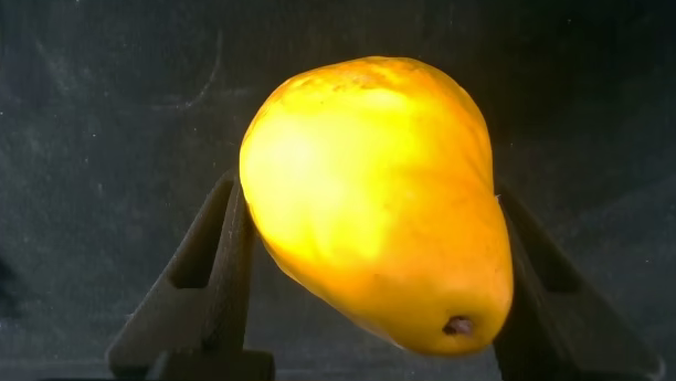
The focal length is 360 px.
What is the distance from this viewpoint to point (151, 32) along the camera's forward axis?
10.6cm

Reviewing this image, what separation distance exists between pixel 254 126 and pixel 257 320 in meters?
0.134

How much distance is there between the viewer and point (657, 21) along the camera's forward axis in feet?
0.339

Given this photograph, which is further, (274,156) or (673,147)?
(673,147)

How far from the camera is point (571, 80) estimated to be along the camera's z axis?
0.114m

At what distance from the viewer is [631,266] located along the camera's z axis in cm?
16.2

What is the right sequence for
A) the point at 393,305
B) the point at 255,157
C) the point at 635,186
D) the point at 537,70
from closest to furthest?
the point at 393,305 → the point at 255,157 → the point at 537,70 → the point at 635,186

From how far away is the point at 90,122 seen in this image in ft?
0.404

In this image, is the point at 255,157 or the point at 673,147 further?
the point at 673,147

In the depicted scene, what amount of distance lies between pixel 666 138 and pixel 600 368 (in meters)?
0.104

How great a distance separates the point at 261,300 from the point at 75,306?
101 mm

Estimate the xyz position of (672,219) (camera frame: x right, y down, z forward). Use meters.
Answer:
(0.136, 0.012, 0.146)

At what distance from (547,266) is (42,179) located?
0.175 metres

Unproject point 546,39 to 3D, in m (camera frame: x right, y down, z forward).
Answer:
(0.062, -0.045, 0.107)

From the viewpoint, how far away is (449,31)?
0.105 metres

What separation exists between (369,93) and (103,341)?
0.224m

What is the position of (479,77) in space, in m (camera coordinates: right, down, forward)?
(0.045, -0.036, 0.114)

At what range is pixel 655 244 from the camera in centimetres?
15.4

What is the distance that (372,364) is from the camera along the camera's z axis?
219mm

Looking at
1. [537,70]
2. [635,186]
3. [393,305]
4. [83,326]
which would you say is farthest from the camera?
[83,326]

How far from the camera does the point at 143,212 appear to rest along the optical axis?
0.148 m

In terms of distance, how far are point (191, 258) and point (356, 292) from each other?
0.043 meters

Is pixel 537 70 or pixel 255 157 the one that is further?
pixel 537 70
